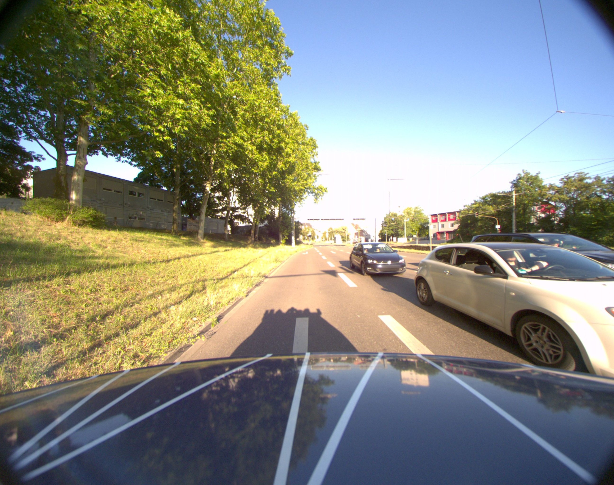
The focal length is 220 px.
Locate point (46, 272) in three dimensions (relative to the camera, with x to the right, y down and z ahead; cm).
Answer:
(-669, 71, 551)

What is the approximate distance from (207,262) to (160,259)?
2.23 meters

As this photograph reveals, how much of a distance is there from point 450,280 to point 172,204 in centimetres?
3517

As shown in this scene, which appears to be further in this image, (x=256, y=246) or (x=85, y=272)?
(x=256, y=246)

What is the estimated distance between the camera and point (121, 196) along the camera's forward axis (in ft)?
81.1

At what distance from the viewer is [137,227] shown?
24969 millimetres

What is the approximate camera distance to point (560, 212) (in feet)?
117

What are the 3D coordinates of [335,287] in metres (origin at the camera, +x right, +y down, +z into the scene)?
(0.99, 1.55, 7.90)

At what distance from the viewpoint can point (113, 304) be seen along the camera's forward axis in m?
4.95

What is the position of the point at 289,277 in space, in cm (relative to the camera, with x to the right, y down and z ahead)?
(-89, 156, 1020)

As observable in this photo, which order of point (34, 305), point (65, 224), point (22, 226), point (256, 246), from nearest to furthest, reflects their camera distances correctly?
point (34, 305), point (22, 226), point (65, 224), point (256, 246)

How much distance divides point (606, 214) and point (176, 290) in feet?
172

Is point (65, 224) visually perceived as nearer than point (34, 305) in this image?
No

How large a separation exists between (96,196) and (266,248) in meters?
18.9

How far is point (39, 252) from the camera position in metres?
6.65

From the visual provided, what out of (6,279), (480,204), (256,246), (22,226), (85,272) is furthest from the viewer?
(480,204)

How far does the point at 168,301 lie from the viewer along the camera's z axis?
583cm

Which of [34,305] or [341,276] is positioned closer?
[34,305]

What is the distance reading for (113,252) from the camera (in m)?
9.20

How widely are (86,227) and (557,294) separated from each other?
53.8ft

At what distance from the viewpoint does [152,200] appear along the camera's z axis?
2809cm

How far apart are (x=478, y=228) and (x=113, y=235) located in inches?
2509

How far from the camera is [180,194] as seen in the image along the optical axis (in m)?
31.9
